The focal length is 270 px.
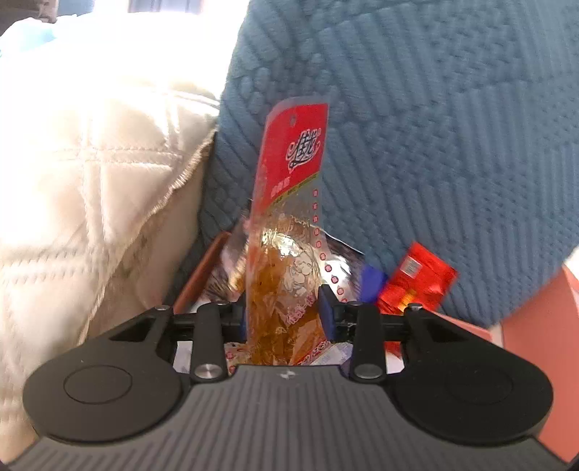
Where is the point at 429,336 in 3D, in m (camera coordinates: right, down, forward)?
(0.044, 0.035, 0.072)

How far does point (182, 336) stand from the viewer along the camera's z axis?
0.295 ft

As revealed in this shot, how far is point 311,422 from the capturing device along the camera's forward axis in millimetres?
44

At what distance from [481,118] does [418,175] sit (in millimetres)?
61

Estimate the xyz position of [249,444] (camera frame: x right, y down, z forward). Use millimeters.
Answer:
(-7, 40, 37)

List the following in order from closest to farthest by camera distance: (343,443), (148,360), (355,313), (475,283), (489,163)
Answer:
(343,443)
(148,360)
(355,313)
(489,163)
(475,283)

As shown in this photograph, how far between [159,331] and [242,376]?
1.36 inches

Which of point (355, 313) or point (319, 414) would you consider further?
point (355, 313)

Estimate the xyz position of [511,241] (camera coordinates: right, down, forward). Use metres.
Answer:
(0.174, 0.012, 0.159)

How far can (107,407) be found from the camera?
0.126 feet

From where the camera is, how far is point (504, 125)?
0.374 ft

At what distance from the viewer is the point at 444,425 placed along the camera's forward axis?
0.037 m

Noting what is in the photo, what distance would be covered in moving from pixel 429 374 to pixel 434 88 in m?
0.151

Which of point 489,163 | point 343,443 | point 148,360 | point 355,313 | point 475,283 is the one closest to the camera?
point 343,443

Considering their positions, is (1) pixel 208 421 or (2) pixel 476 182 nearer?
(1) pixel 208 421

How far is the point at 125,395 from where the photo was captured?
0.044 m

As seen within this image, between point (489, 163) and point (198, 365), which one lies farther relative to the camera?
point (489, 163)

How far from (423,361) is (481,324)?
250 mm

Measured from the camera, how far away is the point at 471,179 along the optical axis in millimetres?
145

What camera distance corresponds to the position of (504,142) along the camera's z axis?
0.393 ft

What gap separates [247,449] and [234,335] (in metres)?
0.056

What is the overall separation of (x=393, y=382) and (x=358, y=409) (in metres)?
0.013

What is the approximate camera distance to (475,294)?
0.203 meters
